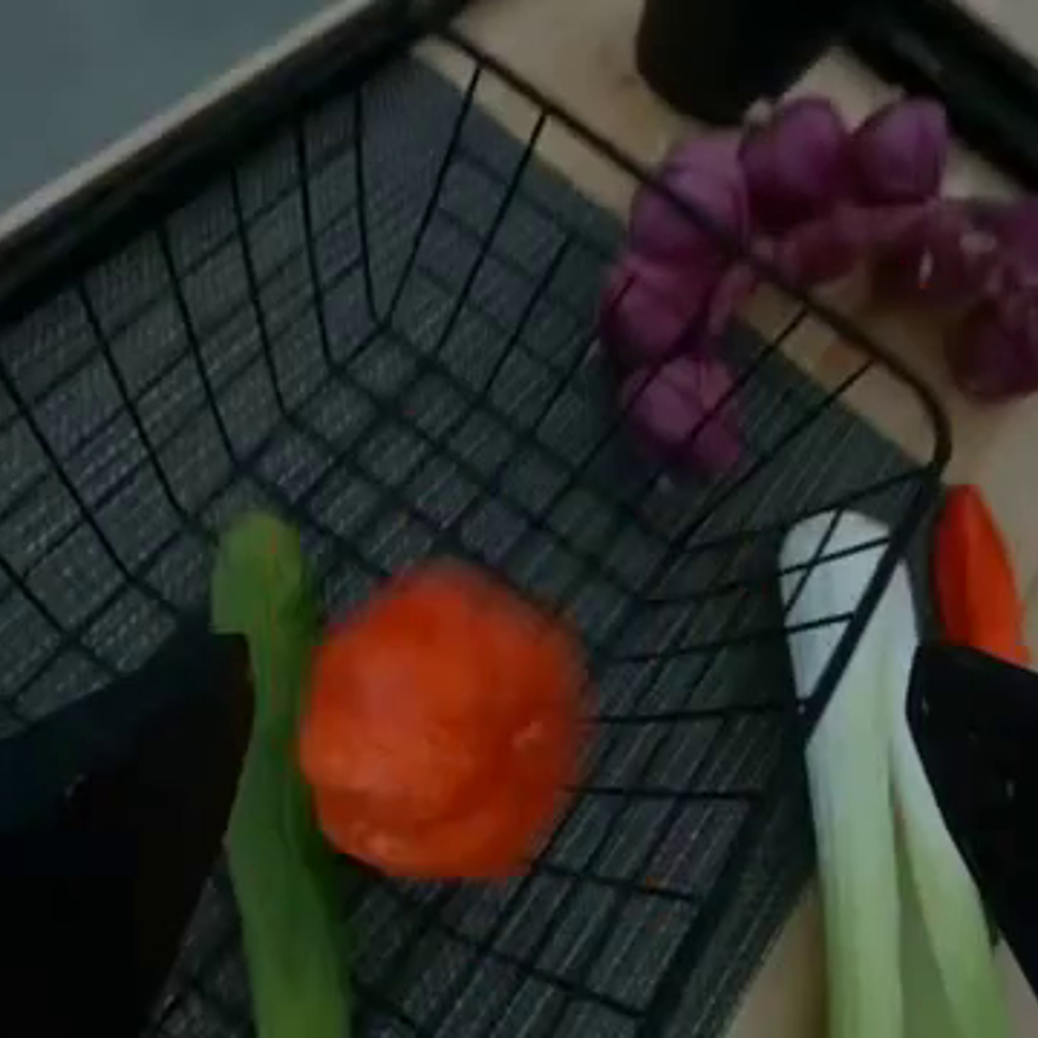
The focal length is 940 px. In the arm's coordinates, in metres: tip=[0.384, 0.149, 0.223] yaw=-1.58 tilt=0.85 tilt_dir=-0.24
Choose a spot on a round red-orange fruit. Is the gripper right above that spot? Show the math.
Round red-orange fruit: at (445, 725)
Going straight down, the gripper lands at: (431, 842)
Gap right in the image ≈ 0.000 m
Gap up in the image ≈ 0.023 m
Image right, in the arm's axes = (cos(yaw), sin(yaw)) = (cos(-1.58), sin(-1.58)) = (-0.009, -1.000)
Image up, in the arm's axes = (-sin(yaw), cos(yaw)) = (1.000, -0.009)
Move = gap right × image right + gap up × image up = 0.000 × (-0.009, -1.000) + 0.023 × (1.000, -0.009) = (0.023, 0.000) m
Goal = tip + move = (0.384, 0.149) + (0.023, 0.000) = (0.407, 0.149) m
Distance to move = √(0.023² + 0.000²) = 0.023 m
Lined up (within 0.02 m)? 0.023 ≥ 0.02, so no
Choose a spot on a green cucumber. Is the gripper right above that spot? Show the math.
Green cucumber: at (272, 779)
Going straight down, the gripper lands at: (431, 842)
Gap right in the image ≈ -0.036 m
Gap up in the image ≈ 0.028 m
Image right, in the arm's axes = (cos(yaw), sin(yaw)) = (cos(-1.58), sin(-1.58)) = (-0.009, -1.000)
Image up, in the arm's axes = (-sin(yaw), cos(yaw)) = (1.000, -0.009)
Move = gap right × image right + gap up × image up = -0.036 × (-0.009, -1.000) + 0.028 × (1.000, -0.009) = (0.028, 0.036) m
Goal = tip + move = (0.384, 0.149) + (0.028, 0.036) = (0.412, 0.185) m
Distance to move = √(0.028² + 0.036²) = 0.046 m
Lined up (within 0.02 m)? 0.046 ≥ 0.02, so no
